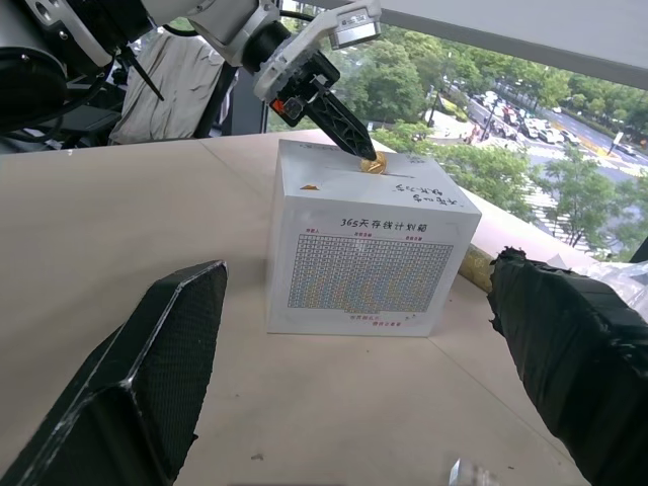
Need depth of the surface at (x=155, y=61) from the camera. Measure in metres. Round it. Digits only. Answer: 1.06
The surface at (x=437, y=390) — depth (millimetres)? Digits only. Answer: 352
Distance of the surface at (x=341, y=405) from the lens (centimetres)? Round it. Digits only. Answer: 32
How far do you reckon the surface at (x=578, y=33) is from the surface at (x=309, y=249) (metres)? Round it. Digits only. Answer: 0.72
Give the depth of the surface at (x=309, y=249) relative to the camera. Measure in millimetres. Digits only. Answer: 320
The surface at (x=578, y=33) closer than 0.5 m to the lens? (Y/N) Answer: N.
